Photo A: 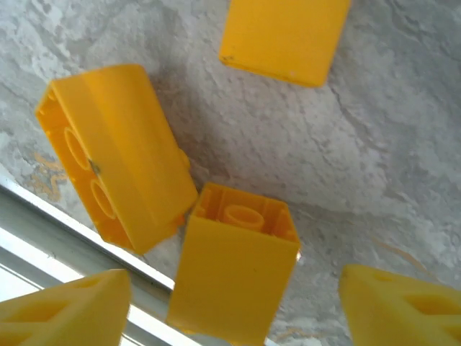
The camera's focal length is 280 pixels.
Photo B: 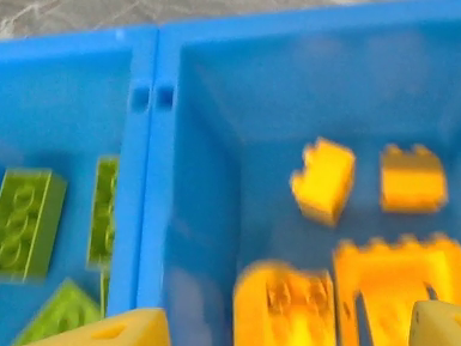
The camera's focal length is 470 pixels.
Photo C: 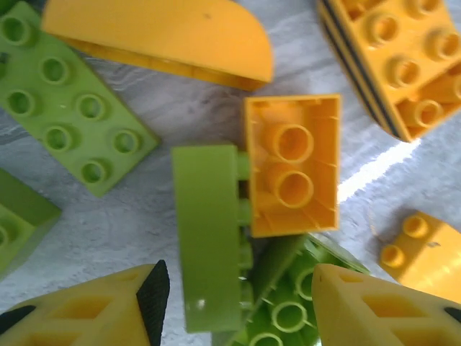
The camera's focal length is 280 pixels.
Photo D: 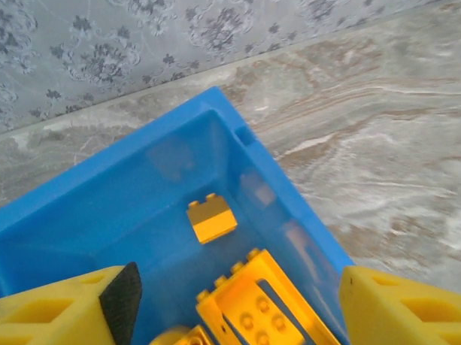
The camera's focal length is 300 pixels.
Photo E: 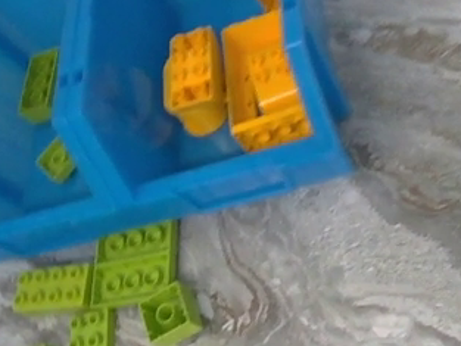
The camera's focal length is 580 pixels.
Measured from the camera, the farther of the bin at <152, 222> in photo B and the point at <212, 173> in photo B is the point at <212, 173> in photo B.
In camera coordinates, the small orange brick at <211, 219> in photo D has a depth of 22.5 cm.
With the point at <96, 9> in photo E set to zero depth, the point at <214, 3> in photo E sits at 11.2 cm.
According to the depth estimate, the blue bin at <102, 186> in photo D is 16.5 cm from the camera.
